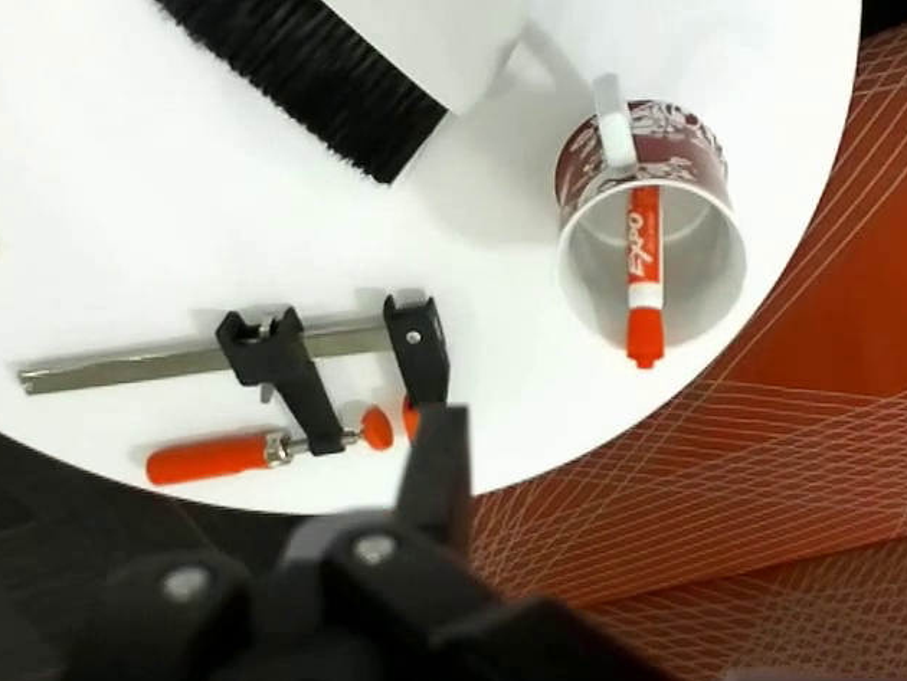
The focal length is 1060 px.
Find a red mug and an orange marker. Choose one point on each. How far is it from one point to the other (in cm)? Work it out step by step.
Red mug: pixel (680, 149), depth ≈ 49.9 cm
Orange marker: pixel (642, 251), depth ≈ 44.6 cm
Offset across the image ≈ 5.7 cm
Depth offset = 49.9 − 44.6 = 5.3 cm
Distance = √(offset across the image² + depth offset²) = √(5.7² + 5.3²) = 7.8 cm
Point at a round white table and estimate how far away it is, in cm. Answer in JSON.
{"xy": [114, 177], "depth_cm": 55.3}
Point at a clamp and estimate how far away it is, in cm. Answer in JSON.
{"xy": [298, 386], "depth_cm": 60.6}
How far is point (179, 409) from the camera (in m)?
0.64
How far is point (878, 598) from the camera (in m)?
1.10
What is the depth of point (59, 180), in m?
0.55
